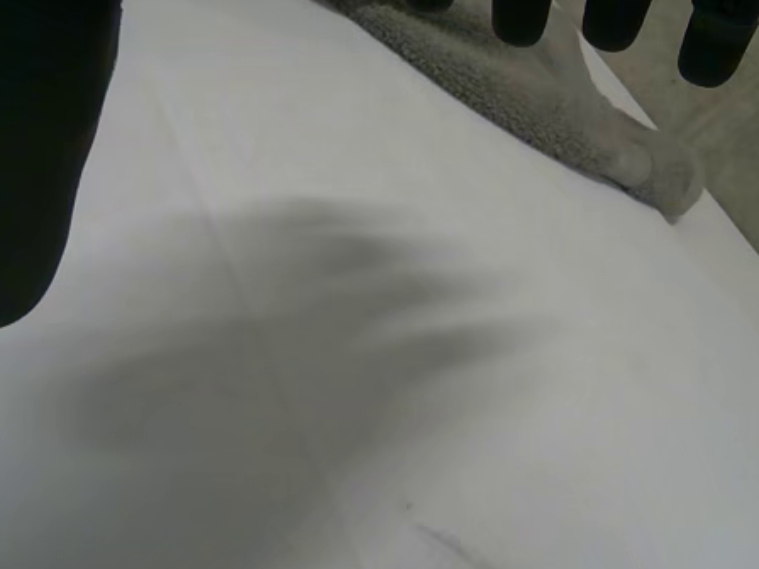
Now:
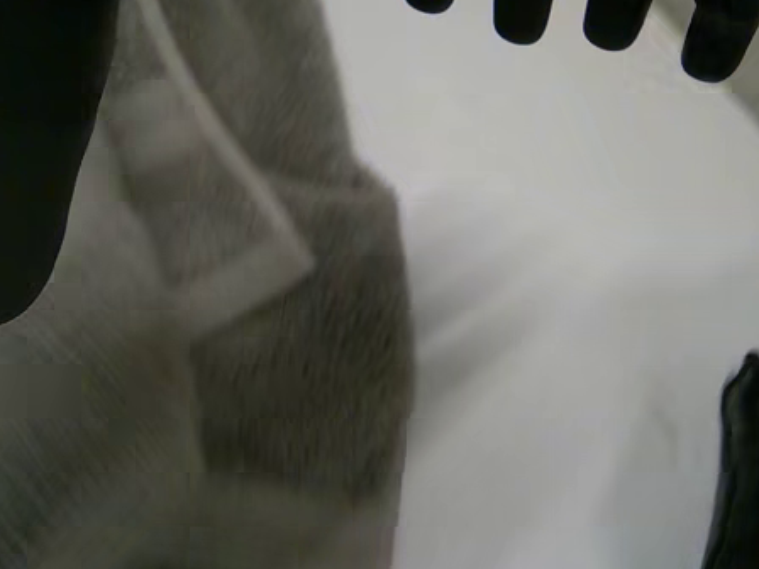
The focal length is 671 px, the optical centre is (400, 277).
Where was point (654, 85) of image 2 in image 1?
out of view
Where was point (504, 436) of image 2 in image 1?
out of view
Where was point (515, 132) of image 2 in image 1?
[697, 421]
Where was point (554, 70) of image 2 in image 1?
[713, 337]
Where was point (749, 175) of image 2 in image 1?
out of view
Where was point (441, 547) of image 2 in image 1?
out of view
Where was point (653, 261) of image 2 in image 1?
out of view
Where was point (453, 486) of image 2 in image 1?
out of view
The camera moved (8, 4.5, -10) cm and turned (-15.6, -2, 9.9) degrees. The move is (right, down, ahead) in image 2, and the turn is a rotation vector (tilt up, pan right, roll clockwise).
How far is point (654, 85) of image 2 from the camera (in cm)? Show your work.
Same point in image 1: out of view, so can't triangulate
Estimated depth ≈ 54.2 cm
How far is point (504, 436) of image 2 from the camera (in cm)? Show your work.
Same point in image 1: out of view, so can't triangulate
Estimated depth ≈ 28.8 cm
